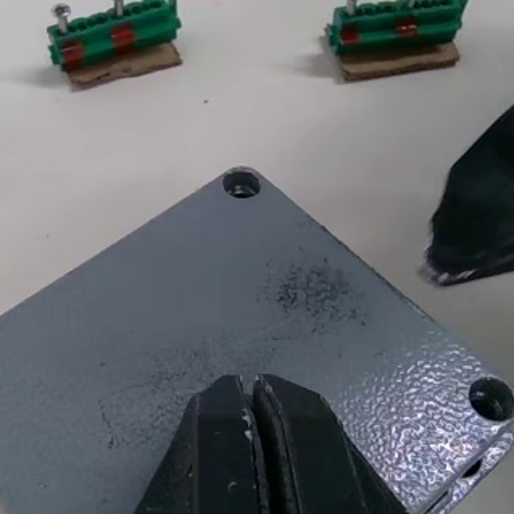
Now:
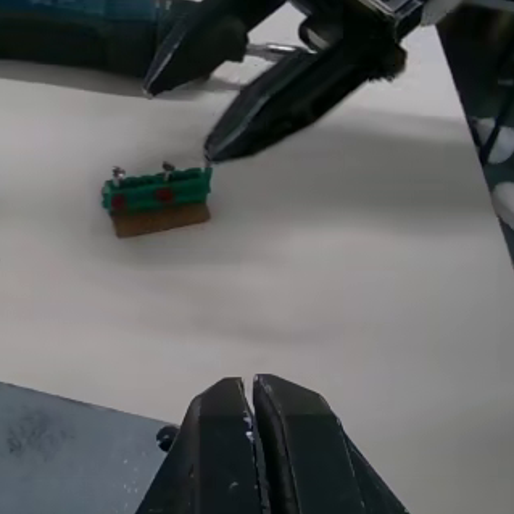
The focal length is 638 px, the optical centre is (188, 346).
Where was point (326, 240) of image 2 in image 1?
out of view
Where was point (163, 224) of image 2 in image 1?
[399, 66]
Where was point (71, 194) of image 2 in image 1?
[287, 33]
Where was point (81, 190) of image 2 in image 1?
[298, 30]
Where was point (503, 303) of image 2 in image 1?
out of view
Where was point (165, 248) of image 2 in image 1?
[399, 95]
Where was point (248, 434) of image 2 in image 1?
on the gripper
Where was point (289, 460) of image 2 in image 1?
on the gripper
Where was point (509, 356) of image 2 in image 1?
out of view
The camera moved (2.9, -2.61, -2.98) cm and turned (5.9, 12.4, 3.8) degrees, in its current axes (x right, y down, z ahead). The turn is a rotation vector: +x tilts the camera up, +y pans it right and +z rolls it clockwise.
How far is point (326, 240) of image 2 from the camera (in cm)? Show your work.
In image 1: out of view, so can't triangulate
Estimated depth ≈ 28.7 cm
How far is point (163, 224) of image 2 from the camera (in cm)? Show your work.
In image 1: (399, 66)
Lens distortion: small
Without the rotation = (399, 66) rotated by (-5.9, -12.4, -3.8) degrees = (234, 143)
Disparity in y = 143 − 224 = -81 px
Pixels from centre = 143 − 346 = -203 px
Depth = (focal length × move down − pixels from centre × move ahead) ÷ disparity = (638 × (-2.61) − (-203) × (-2.98)) ÷ (-81) = (-1665.18 − 604.94) ÷ (-81) = -2270.12 ÷ (-81) = 28.0 cm
